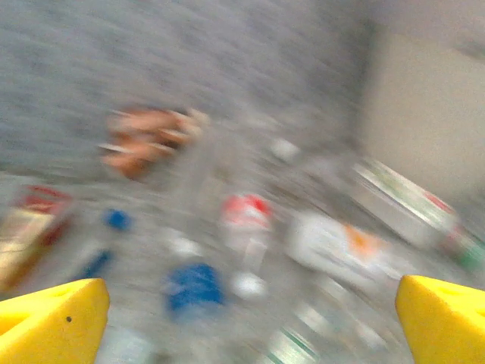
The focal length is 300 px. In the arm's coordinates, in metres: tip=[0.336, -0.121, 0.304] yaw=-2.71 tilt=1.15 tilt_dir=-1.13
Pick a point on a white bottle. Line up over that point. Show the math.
White bottle: at (333, 246)
Where the gripper would land: below the picture
Gap right in the picture ≈ 0.088 m
Gap up in the picture ≈ 0.130 m
Picture right, in the arm's axes = (cos(yaw), sin(yaw)) = (cos(-2.71), sin(-2.71)) = (-0.908, -0.418)
Picture up, in the arm's axes = (-sin(yaw), cos(yaw)) = (0.418, -0.908)
Move = gap right * picture right + gap up * picture up = 0.088 * (-0.908, -0.418) + 0.130 * (0.418, -0.908) = (-0.026, -0.155) m
Goal = tip + move = (0.336, -0.121) + (-0.026, -0.155) = (0.310, -0.276) m
Distance to move = sqrt((-0.026)^2 + (-0.155)^2) = 0.157 m
Lined up before moving (within 0.02 m)? 0.157 >= 0.02, so no
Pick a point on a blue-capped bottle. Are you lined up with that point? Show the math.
Blue-capped bottle: at (193, 287)
Where the gripper would land: below the picture
Gap right in the picture ≈ -0.069 m
Gap up in the picture ≈ 0.089 m
Picture right, in the arm's axes = (cos(yaw), sin(yaw)) = (cos(-2.71), sin(-2.71)) = (-0.908, -0.418)
Picture up, in the arm's axes = (-sin(yaw), cos(yaw)) = (0.418, -0.908)
Move = gap right * picture right + gap up * picture up = -0.069 * (-0.908, -0.418) + 0.089 * (0.418, -0.908) = (0.100, -0.052) m
Goal = tip + move = (0.336, -0.121) + (0.100, -0.052) = (0.436, -0.173) m
Distance to move = sqrt(0.100^2 + (-0.052)^2) = 0.113 m
Lined up (within 0.02 m)? 0.113 >= 0.02, so no
